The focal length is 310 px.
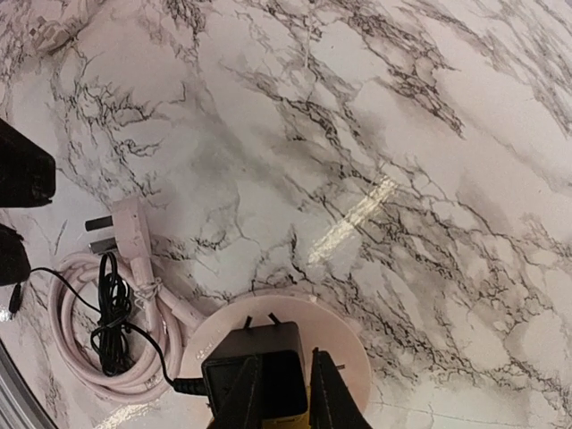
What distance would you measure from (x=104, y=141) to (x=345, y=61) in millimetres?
180

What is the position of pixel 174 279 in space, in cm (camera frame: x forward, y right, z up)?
(17.8, -6.3, -4.1)

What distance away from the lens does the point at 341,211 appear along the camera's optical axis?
0.179 m

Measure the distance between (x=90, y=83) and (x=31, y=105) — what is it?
2.82 inches

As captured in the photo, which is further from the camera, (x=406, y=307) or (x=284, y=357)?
(x=406, y=307)

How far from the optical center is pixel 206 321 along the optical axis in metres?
0.145

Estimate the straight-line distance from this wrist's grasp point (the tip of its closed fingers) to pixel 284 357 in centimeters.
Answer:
0.4

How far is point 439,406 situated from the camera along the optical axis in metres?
0.157

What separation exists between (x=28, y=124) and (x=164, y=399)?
0.821 feet

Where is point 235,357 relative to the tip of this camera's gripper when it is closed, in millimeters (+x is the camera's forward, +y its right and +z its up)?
(4, -16, 2)

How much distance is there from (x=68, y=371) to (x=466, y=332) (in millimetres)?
281

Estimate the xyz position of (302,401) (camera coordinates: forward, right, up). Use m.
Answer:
(0.092, 0.008, -0.065)

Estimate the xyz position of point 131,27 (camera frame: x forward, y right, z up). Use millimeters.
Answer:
(209, -125, 157)

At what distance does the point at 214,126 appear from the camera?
19.0 centimetres

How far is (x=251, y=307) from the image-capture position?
14.5cm

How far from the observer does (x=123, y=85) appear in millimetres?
200

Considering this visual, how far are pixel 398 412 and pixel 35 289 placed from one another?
27.3 centimetres

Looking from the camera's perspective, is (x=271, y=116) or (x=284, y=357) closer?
(x=284, y=357)

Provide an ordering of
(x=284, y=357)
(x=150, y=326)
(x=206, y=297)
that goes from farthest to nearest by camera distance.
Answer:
(x=206, y=297), (x=150, y=326), (x=284, y=357)

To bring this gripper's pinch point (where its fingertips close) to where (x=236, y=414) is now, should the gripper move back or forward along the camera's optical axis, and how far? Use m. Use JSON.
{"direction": "back", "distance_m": 0.032}

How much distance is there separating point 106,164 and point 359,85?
0.596 feet

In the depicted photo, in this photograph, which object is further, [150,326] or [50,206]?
[50,206]

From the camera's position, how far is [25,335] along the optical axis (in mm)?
176

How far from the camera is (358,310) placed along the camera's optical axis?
0.170 meters

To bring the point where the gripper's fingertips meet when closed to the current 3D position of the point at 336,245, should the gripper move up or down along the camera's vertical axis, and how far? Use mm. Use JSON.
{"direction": "up", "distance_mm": 33}

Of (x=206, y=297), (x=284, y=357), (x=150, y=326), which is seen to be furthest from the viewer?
(x=206, y=297)

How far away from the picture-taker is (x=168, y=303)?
0.529 ft
